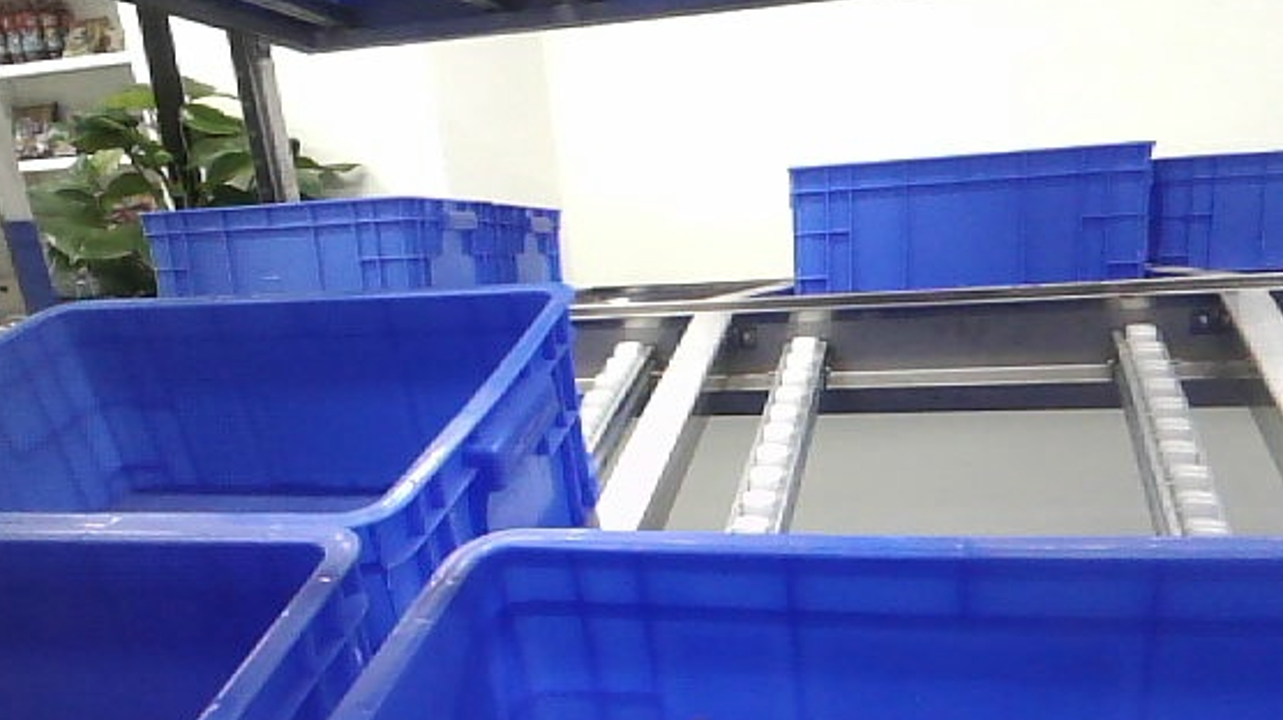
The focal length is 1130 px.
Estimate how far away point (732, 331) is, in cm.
113.6
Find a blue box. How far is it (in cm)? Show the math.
Location: (1053, 215)
Edge pixels: (795, 231), (1148, 209)
Size in pixels = sqrt((1148 - 795)^2 + (231 - 209)^2) = 354 px
True size ≈ 42.6 cm
Distance from the camera = focal length * true size / size in pixels = 1130 * 42.6 / 354 = 136.0 cm
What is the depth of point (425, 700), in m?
0.439
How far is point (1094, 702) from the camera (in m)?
0.467
